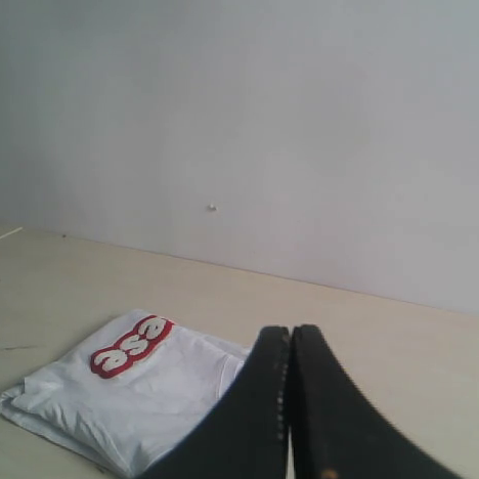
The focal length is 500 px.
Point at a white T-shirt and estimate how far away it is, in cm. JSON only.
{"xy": [126, 395], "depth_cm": 63.1}
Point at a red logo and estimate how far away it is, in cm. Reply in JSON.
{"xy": [139, 342], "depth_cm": 70.4}
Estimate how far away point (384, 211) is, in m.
0.781
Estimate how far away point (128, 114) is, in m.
0.858
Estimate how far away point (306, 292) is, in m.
0.898
